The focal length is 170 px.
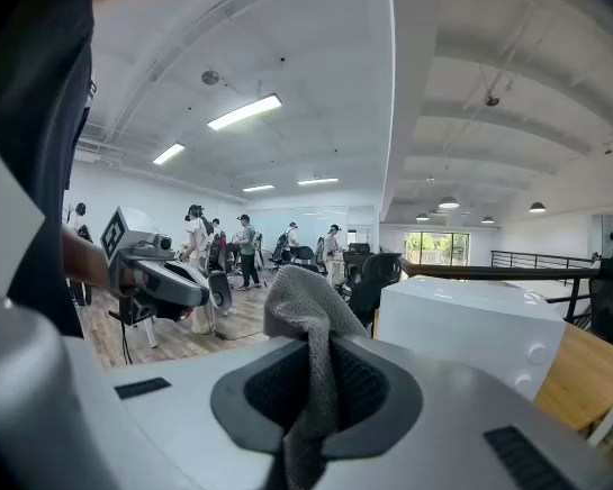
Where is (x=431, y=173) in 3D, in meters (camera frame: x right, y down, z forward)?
(3.637, -2.162, 4.104)

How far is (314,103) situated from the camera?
275.3 cm

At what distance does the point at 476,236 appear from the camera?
454.5 centimetres

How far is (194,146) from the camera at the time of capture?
12.614 feet

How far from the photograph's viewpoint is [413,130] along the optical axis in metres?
1.220

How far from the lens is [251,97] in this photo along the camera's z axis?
2.518 meters

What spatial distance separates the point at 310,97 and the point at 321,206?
3304 millimetres

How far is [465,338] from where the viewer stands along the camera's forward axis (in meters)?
0.268

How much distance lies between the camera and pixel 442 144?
293.0 cm

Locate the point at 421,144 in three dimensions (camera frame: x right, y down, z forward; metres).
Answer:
(2.619, -2.395, 3.166)

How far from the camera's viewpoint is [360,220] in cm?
542.2

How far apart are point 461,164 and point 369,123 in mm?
2813

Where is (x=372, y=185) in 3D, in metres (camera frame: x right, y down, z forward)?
(2.059, -1.880, 4.997)

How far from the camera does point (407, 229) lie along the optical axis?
5.541m

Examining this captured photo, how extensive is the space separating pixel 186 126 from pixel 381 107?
4.167m

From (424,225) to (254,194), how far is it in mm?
6273

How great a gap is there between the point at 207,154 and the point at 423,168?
6.108 meters

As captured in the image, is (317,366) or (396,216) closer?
(317,366)

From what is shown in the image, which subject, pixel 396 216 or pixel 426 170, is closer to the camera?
pixel 426 170

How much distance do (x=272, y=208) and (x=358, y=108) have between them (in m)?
4.080

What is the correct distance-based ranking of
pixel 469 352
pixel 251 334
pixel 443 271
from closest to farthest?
pixel 469 352 < pixel 443 271 < pixel 251 334

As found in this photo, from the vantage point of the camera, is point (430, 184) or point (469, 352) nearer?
point (469, 352)

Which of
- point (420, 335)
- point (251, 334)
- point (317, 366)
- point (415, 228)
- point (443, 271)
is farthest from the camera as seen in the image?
point (415, 228)
